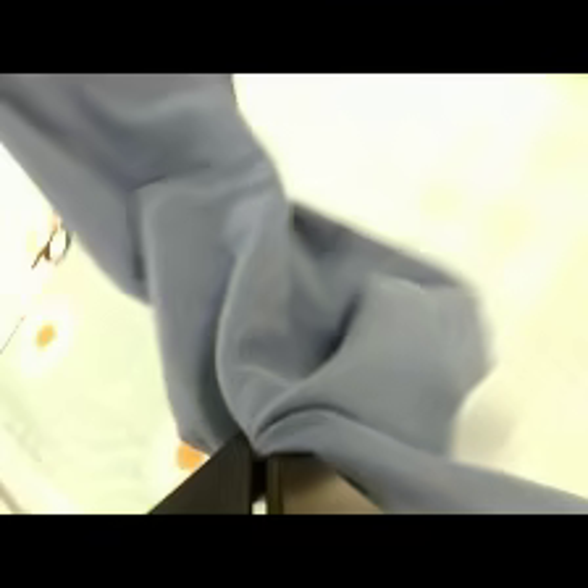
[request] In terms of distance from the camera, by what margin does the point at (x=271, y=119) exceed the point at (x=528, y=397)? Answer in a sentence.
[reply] The additional distance from the camera to the point at (x=271, y=119), beyond the point at (x=528, y=397), is 9.1 inches.
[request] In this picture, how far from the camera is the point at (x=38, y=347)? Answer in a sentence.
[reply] The estimated depth of the point at (x=38, y=347) from the camera is 32.8 inches.
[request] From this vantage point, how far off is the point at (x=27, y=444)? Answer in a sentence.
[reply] Measured from the camera, the point at (x=27, y=444) is 30.5 inches away.
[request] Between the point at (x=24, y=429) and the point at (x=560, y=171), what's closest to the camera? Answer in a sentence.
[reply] Looking at the point at (x=24, y=429) and the point at (x=560, y=171), what sits nearer the lens is the point at (x=560, y=171).
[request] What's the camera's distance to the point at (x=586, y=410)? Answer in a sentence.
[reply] In this image, the depth of the point at (x=586, y=410) is roughly 19.2 inches.
